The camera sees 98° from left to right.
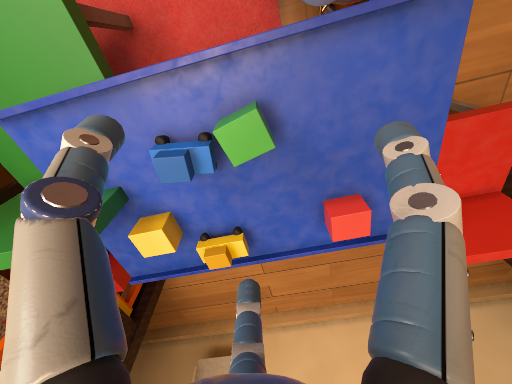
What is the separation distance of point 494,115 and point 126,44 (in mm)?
1239

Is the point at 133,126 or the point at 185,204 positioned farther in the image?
the point at 185,204

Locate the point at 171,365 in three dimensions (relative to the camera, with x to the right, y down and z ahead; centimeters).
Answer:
(-65.2, 133.8, 171.9)

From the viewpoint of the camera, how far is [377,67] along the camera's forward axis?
0.407m

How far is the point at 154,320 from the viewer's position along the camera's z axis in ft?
6.110

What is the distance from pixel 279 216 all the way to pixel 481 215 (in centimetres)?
72.4

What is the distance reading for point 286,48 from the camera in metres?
0.390

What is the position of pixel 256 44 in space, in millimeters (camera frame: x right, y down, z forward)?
(1, -245, 370)

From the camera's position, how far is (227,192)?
553 millimetres

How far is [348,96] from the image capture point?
17.06 inches

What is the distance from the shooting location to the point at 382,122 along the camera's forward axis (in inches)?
18.14

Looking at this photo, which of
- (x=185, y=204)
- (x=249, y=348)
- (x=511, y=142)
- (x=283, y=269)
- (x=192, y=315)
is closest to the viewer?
(x=249, y=348)

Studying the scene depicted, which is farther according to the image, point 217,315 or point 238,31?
point 217,315

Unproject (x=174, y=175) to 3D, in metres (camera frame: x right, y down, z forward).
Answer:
(-0.155, -0.031, 0.424)

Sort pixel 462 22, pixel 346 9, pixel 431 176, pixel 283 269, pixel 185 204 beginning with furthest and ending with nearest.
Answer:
pixel 283 269 → pixel 185 204 → pixel 462 22 → pixel 346 9 → pixel 431 176

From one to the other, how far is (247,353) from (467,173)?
1.021m

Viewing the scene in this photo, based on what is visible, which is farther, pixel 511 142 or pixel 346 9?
pixel 511 142

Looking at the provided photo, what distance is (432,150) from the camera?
495mm

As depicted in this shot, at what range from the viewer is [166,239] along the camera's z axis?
54.3cm

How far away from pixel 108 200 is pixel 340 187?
53.8cm

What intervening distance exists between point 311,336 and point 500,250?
4.547 ft

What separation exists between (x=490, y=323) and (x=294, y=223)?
1.850 metres

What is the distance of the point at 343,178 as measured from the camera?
20.97 inches
